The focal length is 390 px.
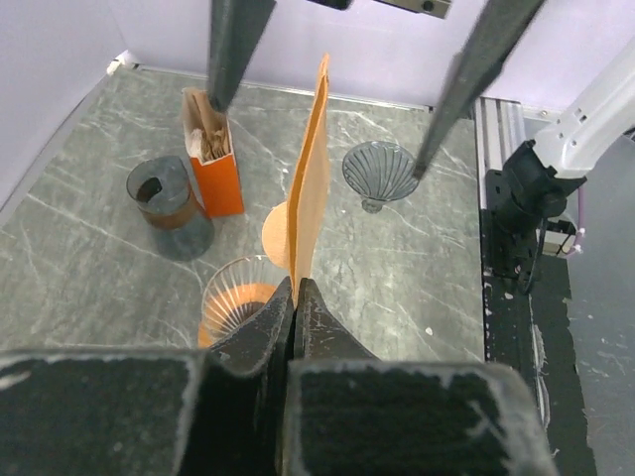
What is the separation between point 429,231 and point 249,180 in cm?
29.5

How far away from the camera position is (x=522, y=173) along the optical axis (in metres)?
0.50

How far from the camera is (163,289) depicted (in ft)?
1.74

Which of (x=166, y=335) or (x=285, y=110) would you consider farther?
(x=285, y=110)

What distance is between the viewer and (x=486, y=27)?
0.14 m

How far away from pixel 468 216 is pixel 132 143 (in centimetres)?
57.4

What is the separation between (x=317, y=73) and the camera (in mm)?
771

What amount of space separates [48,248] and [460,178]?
0.65 metres

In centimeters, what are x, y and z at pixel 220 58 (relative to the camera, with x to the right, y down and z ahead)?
(-3.9, -7.4, 15.7)

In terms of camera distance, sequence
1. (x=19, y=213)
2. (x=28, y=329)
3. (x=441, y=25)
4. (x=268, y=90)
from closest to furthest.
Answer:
(x=28, y=329)
(x=19, y=213)
(x=441, y=25)
(x=268, y=90)

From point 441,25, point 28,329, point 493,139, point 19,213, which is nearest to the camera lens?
point 28,329

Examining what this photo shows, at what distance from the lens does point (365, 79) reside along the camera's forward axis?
76.5 centimetres

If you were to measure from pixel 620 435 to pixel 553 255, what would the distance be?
242 millimetres

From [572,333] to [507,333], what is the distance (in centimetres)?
9.0

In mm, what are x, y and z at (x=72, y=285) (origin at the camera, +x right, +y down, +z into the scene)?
(-333, 61, 527)

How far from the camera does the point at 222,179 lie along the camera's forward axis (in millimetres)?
525

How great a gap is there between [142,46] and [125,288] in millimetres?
544

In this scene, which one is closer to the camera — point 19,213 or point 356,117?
point 19,213

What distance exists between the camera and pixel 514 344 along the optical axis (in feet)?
1.66

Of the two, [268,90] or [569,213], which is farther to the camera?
[268,90]

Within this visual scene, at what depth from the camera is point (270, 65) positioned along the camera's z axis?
774mm

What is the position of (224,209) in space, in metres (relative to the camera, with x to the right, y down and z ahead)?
(-0.137, -0.046, 0.582)

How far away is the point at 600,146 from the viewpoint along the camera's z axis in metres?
0.42
